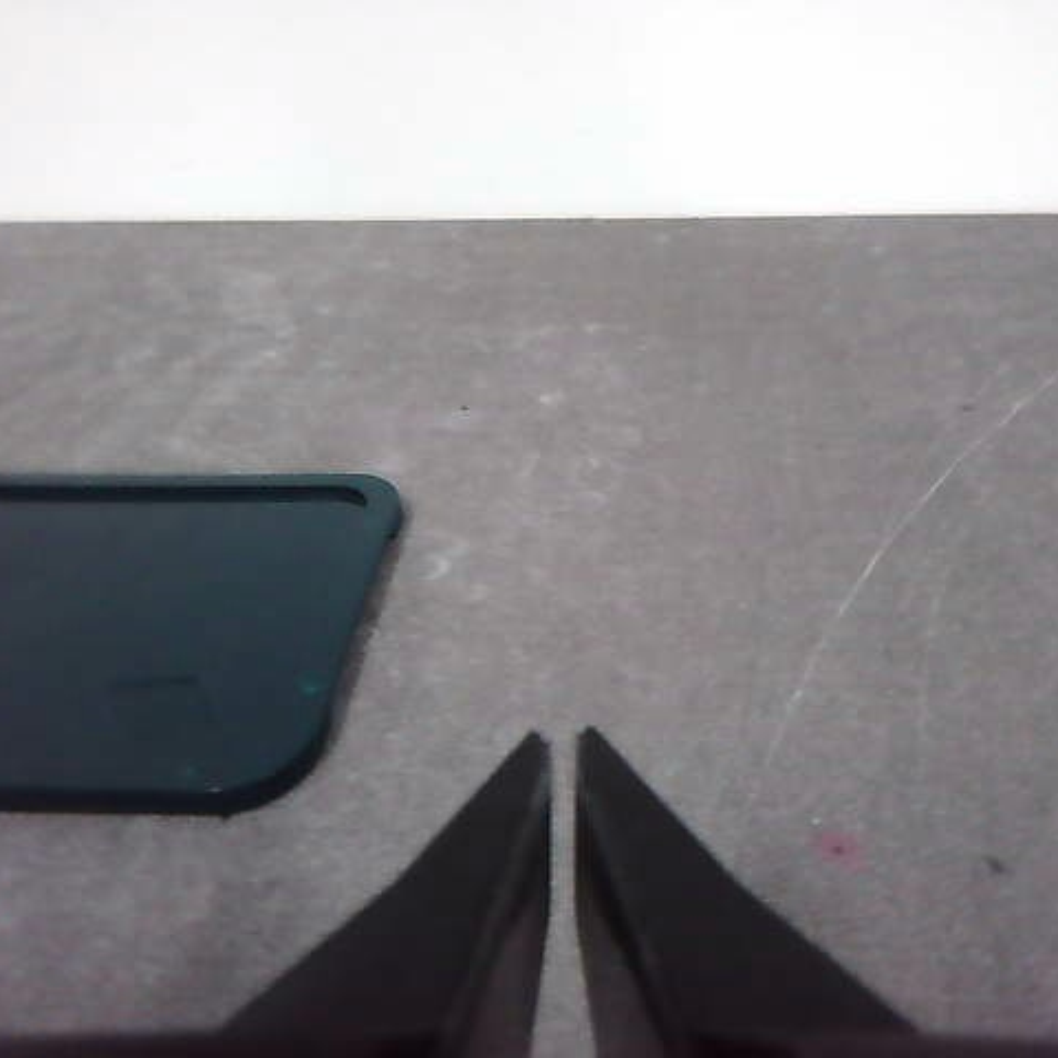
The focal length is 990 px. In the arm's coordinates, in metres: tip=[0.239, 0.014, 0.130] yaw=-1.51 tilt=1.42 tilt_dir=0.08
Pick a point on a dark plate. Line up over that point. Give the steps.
Dark plate: at (80, 629)
Spot straight below the gripper: below the picture
Offset right in the picture ≈ -0.166 m
Offset up in the picture ≈ 0.174 m
Picture right, in the arm's axes = (cos(yaw), sin(yaw)) = (cos(-1.51), sin(-1.51)) = (0.061, -0.998)
Picture up, in the arm's axes = (-sin(yaw), cos(yaw)) = (0.998, 0.061)
Move = offset right × picture right + offset up × picture up = -0.166 × (0.061, -0.998) + 0.174 × (0.998, 0.061) = (0.164, 0.176) m
Goal = tip + move = (0.239, 0.014) + (0.164, 0.176) = (0.403, 0.190) m
Distance to move = √(0.164² + 0.176²) = 0.241 m
Lined up already (within 0.02 m)? 0.241 ≥ 0.02, so no
